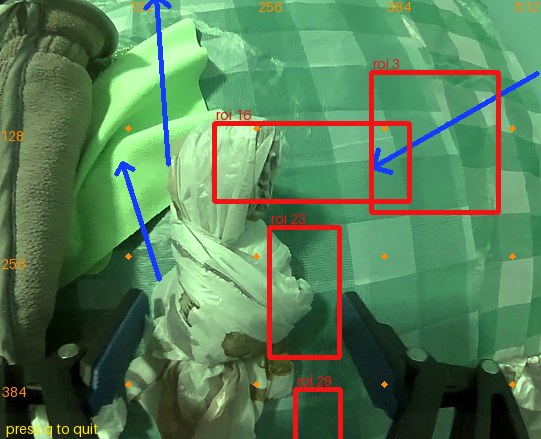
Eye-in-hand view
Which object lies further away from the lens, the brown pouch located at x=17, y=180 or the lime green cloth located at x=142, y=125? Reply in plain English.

It would be the lime green cloth.

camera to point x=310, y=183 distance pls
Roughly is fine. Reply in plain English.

Somewhere near 5 inches.

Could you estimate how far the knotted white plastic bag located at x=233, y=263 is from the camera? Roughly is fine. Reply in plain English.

The depth is 4 inches.

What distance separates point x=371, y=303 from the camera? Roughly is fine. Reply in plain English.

About 5 inches.

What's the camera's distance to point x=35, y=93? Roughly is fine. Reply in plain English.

Estimated at 3 inches.

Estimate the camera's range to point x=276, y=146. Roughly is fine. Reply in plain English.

Around 3 inches.

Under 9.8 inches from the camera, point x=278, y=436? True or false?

true

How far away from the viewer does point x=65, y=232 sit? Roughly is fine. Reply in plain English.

Depth: 4 inches.

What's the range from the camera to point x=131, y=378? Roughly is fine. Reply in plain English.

Looks like 4 inches.

